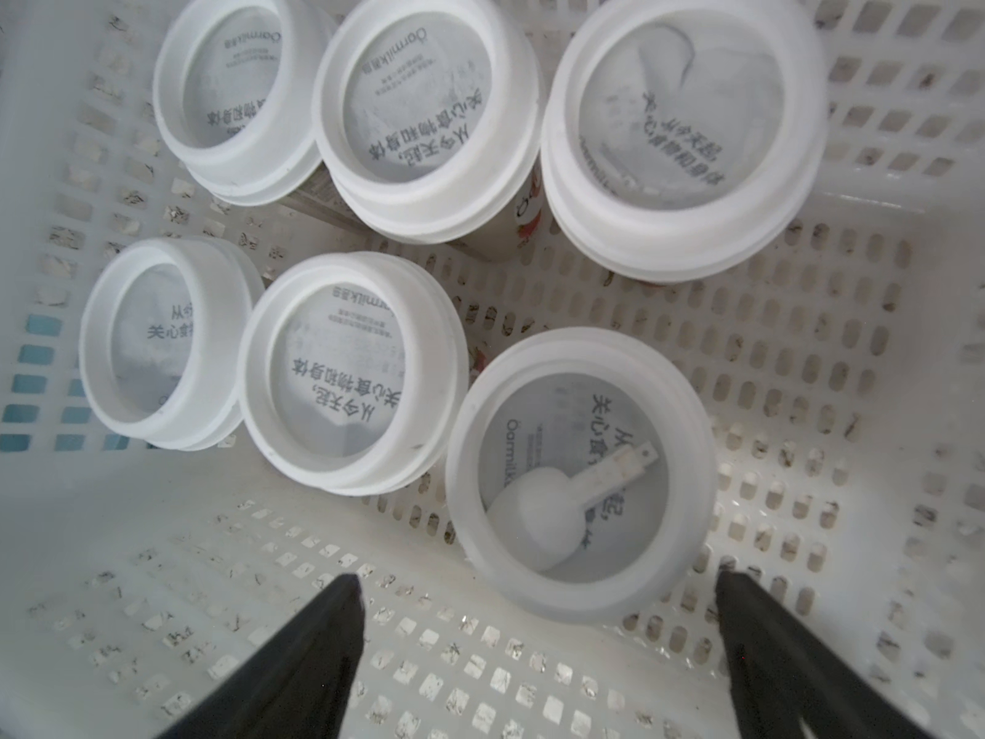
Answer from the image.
To touch the basket at (960, 307), the robot must shift its gripper 149 mm right, 41 mm up and 76 mm forward.
